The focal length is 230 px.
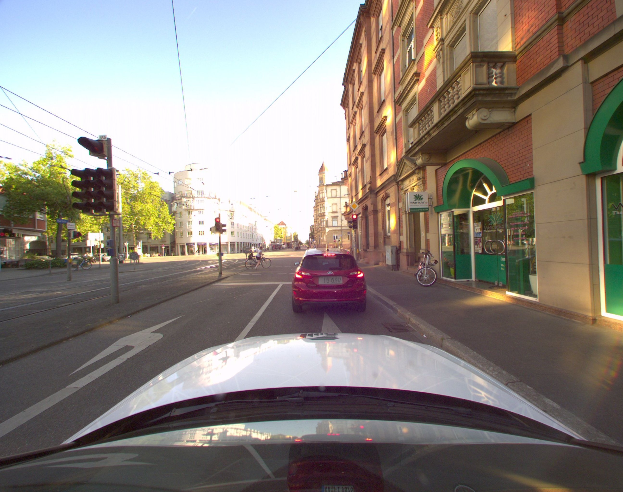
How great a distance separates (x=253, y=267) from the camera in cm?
1579

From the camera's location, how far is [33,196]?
21.1 meters

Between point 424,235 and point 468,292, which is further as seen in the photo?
point 424,235

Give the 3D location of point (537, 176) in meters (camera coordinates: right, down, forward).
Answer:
(4.31, -1.31, 4.53)

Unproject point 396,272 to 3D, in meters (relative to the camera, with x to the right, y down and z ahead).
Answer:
(3.81, 1.31, 11.04)

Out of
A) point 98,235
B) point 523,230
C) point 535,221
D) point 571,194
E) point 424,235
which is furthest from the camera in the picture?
point 98,235

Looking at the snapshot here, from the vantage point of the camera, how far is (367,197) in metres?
16.1

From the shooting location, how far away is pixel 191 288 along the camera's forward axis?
827cm

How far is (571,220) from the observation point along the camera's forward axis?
4001 mm

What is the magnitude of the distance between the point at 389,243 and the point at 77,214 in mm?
29786

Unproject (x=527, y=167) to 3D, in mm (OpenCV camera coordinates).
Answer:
(4340, -1560, 4788)

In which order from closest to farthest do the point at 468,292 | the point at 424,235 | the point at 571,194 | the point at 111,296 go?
1. the point at 571,194
2. the point at 468,292
3. the point at 111,296
4. the point at 424,235

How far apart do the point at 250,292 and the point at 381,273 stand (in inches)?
241

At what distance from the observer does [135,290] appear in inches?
330

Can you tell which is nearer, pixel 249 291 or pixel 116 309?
pixel 116 309

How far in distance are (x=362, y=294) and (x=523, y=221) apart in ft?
13.2

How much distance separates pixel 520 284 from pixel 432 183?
14.2ft

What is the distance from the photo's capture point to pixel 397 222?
1199 centimetres

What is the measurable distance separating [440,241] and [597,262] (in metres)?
4.31

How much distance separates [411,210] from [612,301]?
5.26m

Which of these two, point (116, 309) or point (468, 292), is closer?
point (116, 309)

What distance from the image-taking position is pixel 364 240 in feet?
59.5

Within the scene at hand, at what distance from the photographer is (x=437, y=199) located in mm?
8088
